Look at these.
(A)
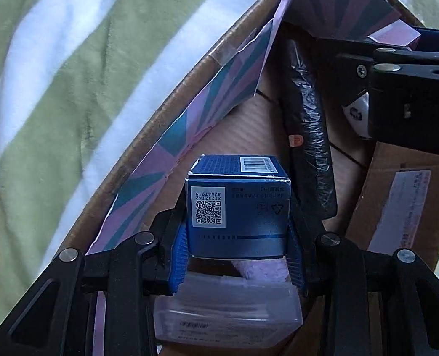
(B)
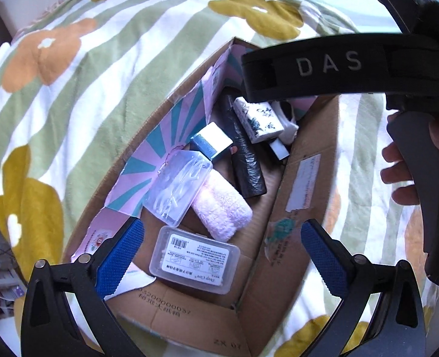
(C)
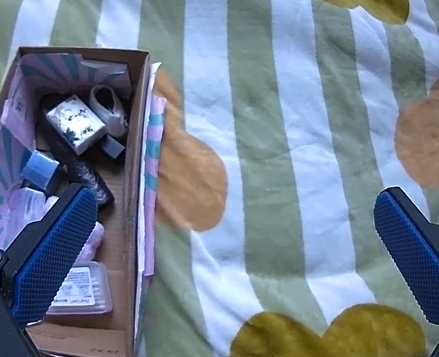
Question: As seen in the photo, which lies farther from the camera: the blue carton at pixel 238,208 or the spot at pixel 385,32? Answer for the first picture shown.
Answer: spot at pixel 385,32

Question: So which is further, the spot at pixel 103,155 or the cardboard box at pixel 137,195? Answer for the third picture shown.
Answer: spot at pixel 103,155

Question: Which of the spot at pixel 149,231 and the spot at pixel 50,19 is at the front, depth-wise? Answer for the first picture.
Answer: spot at pixel 149,231

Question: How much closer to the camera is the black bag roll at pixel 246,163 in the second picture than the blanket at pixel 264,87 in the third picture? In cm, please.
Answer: 23.2

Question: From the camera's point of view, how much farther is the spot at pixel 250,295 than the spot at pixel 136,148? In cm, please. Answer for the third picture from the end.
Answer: 5.6

